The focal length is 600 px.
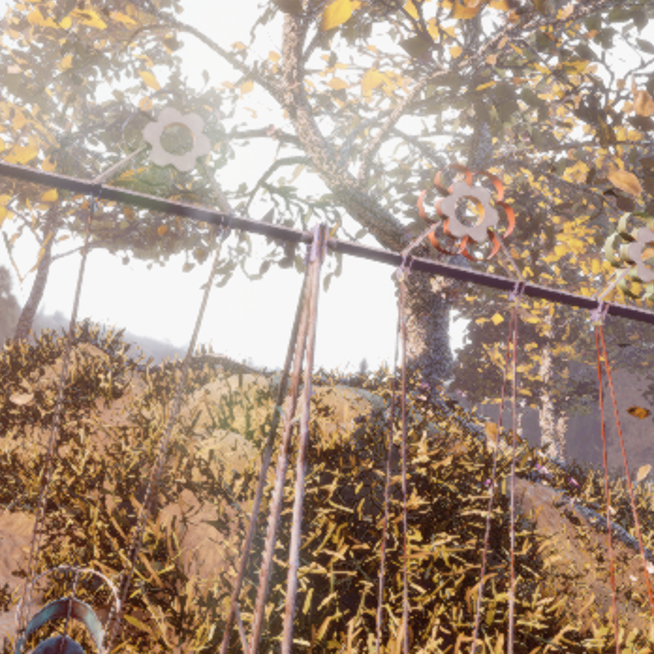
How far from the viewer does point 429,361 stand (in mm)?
23979

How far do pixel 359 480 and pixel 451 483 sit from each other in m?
2.43

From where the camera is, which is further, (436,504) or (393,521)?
(436,504)

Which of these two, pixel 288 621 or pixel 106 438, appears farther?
pixel 106 438

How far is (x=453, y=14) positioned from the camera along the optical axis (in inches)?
594

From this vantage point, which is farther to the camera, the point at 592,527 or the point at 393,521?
the point at 592,527

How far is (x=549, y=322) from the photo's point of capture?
5016 centimetres

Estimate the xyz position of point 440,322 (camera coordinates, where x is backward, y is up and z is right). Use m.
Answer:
(-24.70, 0.38, 4.25)

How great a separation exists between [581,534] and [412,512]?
17.3ft

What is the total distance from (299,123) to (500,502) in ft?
39.4

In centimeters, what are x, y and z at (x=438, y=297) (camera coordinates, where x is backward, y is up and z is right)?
(-2477, 134, 423)

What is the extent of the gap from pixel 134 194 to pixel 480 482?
1400 cm

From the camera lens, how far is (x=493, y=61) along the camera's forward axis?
12963 mm

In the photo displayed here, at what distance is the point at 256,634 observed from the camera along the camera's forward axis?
6163 mm

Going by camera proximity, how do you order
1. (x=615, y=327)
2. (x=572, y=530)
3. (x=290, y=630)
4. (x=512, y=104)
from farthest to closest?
(x=615, y=327) > (x=512, y=104) > (x=572, y=530) > (x=290, y=630)

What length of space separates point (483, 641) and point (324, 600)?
2.79 metres

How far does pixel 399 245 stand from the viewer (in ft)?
65.6

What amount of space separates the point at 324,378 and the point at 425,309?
4.76 meters

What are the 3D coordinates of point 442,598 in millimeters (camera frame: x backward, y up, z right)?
(-12346, -4811, 1963)

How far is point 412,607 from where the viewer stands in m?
12.2

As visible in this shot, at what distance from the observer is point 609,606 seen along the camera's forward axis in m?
14.1

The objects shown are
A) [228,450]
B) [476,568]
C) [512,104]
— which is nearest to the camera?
[476,568]

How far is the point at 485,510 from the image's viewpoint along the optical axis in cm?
1532
